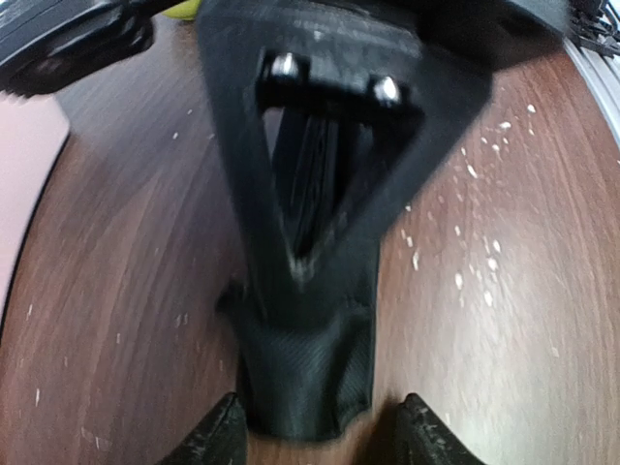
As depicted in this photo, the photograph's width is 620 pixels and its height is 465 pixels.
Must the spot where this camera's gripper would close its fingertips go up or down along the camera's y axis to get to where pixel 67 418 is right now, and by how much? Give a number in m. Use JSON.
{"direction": "down", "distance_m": 0.023}

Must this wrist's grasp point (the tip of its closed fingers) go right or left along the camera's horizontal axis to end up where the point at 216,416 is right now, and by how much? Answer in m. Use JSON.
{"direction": "left", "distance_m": 0.028}

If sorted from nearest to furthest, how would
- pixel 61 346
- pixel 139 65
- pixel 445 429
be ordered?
1. pixel 445 429
2. pixel 61 346
3. pixel 139 65

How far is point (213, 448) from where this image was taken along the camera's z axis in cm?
6.6

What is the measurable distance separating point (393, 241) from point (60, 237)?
0.581 ft

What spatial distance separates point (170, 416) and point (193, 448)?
4.8 centimetres

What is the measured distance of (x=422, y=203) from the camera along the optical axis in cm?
13.3

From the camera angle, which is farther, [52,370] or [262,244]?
[52,370]

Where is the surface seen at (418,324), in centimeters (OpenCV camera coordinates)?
(3.5, 2.9, 10.9)

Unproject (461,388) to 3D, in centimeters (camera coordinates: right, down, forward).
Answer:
(4.9, 5.0, 9.6)

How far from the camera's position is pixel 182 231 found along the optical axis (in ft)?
0.452

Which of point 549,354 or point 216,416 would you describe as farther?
point 549,354

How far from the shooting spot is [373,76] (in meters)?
0.059

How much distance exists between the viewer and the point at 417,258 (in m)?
0.122

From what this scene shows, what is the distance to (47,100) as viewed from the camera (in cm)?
16.3

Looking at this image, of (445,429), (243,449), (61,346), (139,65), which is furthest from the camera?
(139,65)

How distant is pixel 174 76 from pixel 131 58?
0.096m

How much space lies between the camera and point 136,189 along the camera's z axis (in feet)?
0.507

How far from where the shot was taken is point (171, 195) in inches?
5.86

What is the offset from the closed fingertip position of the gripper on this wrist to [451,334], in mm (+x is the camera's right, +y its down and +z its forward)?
(46, -20, 13)

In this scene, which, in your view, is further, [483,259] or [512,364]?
[483,259]

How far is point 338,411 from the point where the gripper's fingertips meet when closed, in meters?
0.005

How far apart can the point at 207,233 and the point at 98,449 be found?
0.105 metres

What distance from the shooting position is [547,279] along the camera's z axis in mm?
110

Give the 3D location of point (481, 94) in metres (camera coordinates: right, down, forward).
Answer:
(0.036, -0.033, 0.061)

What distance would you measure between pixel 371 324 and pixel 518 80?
0.194 metres
